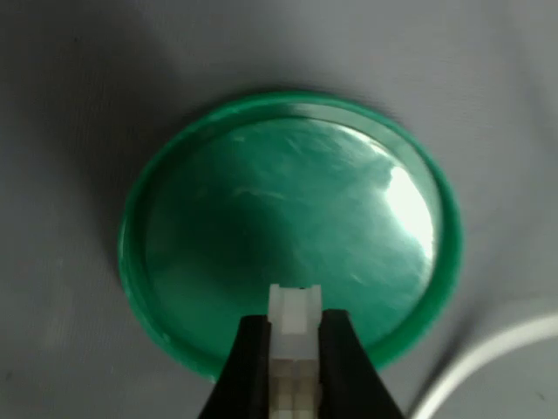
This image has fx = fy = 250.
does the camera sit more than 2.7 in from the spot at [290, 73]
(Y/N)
Y
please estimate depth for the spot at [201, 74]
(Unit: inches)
4.2
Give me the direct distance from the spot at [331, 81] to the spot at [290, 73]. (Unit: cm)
2.3
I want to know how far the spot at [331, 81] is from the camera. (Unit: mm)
112
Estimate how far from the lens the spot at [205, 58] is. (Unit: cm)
10.7
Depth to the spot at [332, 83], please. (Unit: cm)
11.2
